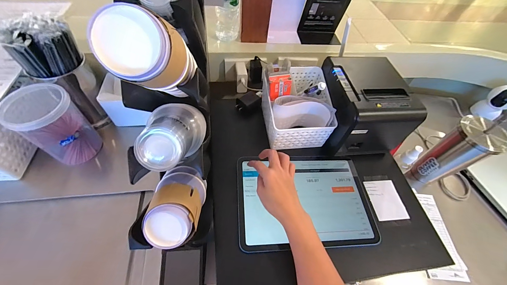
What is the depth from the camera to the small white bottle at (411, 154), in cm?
47.0
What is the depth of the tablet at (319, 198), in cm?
42.0
